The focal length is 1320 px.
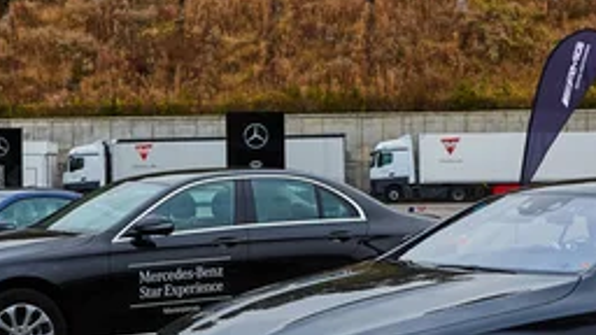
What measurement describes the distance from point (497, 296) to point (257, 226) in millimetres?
4787

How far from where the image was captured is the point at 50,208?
43.7 ft

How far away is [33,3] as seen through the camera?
5981 centimetres

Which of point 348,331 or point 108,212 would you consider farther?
point 108,212

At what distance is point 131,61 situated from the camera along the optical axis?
55.5 metres

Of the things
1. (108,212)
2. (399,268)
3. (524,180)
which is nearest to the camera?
(399,268)

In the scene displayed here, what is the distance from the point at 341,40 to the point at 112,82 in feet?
32.0

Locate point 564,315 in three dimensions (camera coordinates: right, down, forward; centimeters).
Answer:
(116, 64, 574)

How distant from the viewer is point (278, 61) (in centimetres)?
5488

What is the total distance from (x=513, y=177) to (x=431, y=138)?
3220mm

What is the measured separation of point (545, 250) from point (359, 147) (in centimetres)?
4308

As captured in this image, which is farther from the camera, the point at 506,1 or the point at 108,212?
the point at 506,1

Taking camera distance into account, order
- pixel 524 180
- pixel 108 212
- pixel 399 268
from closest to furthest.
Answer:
pixel 399 268 < pixel 108 212 < pixel 524 180

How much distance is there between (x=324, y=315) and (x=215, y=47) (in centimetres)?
5072

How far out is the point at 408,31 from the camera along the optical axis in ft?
185

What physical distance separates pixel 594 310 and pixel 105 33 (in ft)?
173

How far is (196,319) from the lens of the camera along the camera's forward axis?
619cm

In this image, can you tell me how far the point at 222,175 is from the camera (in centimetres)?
1041

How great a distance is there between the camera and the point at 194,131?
48.6m

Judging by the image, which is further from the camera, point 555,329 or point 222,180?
point 222,180

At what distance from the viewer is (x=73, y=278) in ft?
31.5

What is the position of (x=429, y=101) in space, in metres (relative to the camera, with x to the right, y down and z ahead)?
(4.95, -2.49, 49.95)

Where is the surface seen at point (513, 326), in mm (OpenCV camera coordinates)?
(910, 674, 5571)
